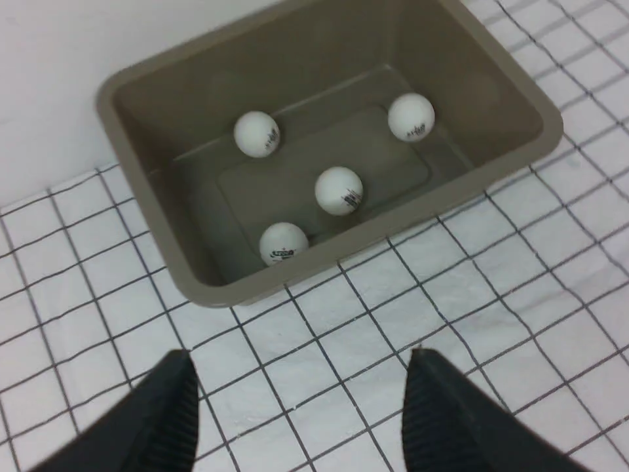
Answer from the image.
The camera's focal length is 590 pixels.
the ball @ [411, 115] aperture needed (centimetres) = 4
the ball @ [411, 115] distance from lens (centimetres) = 54
